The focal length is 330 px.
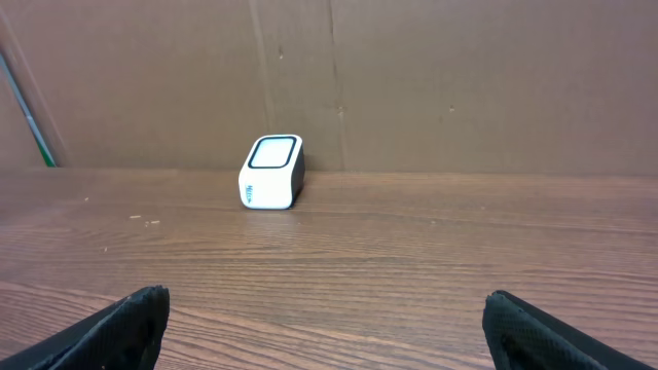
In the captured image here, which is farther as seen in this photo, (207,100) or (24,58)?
(24,58)

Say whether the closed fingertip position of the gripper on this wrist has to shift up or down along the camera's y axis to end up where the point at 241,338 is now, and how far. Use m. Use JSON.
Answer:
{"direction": "down", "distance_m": 0.115}

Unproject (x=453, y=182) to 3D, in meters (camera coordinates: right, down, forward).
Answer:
(0.223, -0.002, 0.581)

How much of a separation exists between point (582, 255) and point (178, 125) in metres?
0.75

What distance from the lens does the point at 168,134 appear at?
0.76 m

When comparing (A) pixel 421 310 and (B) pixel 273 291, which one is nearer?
(A) pixel 421 310

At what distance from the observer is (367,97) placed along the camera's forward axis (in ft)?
1.96

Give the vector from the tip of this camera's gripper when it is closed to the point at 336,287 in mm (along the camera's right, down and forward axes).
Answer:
(12, 81, 278)

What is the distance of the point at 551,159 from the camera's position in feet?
1.82

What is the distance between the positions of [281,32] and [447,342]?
0.54 m

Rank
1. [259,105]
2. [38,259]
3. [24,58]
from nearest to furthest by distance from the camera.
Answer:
[38,259]
[259,105]
[24,58]

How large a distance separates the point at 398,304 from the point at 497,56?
1.354 feet

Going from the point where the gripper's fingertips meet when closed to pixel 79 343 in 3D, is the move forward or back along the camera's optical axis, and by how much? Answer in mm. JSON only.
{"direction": "back", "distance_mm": 31}

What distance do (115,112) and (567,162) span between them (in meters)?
0.93

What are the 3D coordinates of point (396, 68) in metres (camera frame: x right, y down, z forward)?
(0.119, -0.195, 0.563)

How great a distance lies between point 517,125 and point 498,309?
21.67 inches

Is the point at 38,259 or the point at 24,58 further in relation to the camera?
the point at 24,58

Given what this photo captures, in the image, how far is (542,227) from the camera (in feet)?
1.42

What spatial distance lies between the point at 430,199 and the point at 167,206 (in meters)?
0.46

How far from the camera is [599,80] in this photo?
0.49 m

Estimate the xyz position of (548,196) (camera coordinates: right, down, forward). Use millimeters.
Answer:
(338, 20, 502)

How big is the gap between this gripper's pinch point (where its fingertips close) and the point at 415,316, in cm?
26.4

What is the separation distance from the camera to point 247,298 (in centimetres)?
36.9

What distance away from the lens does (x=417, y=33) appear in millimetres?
531

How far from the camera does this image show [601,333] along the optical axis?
288 millimetres

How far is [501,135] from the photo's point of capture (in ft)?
1.84

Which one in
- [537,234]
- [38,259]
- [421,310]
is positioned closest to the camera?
[421,310]
